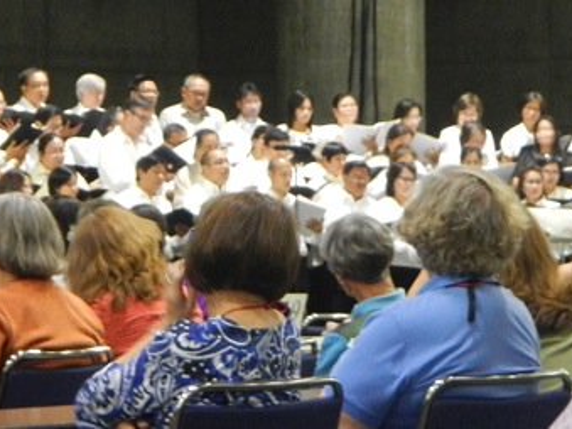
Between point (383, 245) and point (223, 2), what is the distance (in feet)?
75.3

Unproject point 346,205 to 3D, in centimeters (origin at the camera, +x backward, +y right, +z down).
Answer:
(-1972, 38, -6)

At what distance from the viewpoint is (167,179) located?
18.5 meters

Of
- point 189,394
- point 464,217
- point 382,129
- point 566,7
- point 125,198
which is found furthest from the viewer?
point 566,7

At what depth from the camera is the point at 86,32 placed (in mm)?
29011

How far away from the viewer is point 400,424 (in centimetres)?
581

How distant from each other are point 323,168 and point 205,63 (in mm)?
9737

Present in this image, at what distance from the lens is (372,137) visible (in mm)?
21775

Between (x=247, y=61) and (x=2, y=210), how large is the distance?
23.1 metres

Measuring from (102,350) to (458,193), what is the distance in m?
1.61

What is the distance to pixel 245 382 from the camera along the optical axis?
521 centimetres

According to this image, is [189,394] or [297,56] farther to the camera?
[297,56]

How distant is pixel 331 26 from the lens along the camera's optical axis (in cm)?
2527

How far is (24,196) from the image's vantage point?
7.90m

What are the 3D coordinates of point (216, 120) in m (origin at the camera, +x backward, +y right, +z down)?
(-21.85, -0.48, -0.64)

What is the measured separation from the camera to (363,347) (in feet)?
19.1

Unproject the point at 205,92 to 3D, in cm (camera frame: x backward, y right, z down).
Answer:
(-2148, -55, -83)

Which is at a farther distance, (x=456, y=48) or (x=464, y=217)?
(x=456, y=48)

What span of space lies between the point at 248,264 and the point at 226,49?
25.3 m

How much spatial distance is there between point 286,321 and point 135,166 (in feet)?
42.6

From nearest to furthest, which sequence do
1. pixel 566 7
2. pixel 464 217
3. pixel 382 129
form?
1. pixel 464 217
2. pixel 382 129
3. pixel 566 7

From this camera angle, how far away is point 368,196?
20131 millimetres

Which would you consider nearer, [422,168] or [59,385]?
[59,385]
